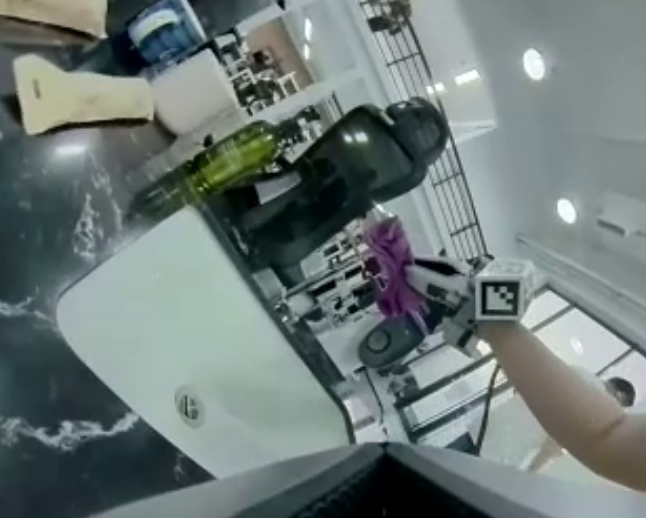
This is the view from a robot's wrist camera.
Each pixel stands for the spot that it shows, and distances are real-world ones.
Let me check the distance from the spot at pixel (510, 346) to the spot at pixel (459, 420).
=> The distance is about 528.9 cm.
Less than 200 cm from the camera: is that where the spot at pixel (293, 192) is? Write 1 for yes and 0 for no.
=> 1
How far is the spot at pixel (270, 203) to the spot at pixel (337, 479)?
=> About 102.7 cm, straight-line.
Tell me the distance from the viewpoint to the spot at pixel (407, 121).
=> Maybe 98.7 cm.
What's the distance between the spot at pixel (407, 121) and the spot at pixel (293, 192)?
=> roughly 44.4 cm
